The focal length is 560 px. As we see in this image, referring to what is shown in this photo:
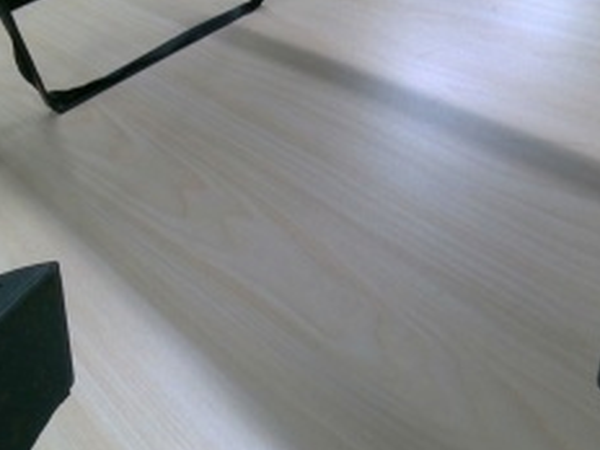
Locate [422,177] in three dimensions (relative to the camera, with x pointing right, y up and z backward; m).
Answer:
(0.067, 0.026, -0.309)

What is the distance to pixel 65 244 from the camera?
0.304 m

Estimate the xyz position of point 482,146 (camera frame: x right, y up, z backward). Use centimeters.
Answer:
(10.3, 4.4, -32.2)

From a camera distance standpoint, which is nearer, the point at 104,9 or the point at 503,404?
the point at 503,404

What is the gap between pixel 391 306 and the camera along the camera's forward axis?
0.827ft

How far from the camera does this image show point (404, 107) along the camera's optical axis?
0.357 m

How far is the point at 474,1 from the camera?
442mm

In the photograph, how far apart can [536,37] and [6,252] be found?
0.367 meters

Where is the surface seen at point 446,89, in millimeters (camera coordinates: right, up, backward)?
(93, 86, -365)

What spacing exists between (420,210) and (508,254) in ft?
0.161

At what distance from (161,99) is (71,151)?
73 mm

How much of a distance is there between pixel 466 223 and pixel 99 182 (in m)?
0.213

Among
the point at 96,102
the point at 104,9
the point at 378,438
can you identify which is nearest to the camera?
the point at 378,438

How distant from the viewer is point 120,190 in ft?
1.083

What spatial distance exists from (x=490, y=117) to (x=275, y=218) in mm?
145

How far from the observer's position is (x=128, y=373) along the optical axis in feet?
0.795

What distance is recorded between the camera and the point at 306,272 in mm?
271

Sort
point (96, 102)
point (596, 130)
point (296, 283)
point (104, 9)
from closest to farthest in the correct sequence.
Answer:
point (296, 283) < point (596, 130) < point (96, 102) < point (104, 9)

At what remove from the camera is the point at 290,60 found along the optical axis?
0.411 meters

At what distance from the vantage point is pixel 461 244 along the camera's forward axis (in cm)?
27.3

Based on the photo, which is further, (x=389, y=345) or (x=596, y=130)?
(x=596, y=130)

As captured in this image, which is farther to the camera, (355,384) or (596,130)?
(596,130)

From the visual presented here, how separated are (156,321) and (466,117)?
0.215m
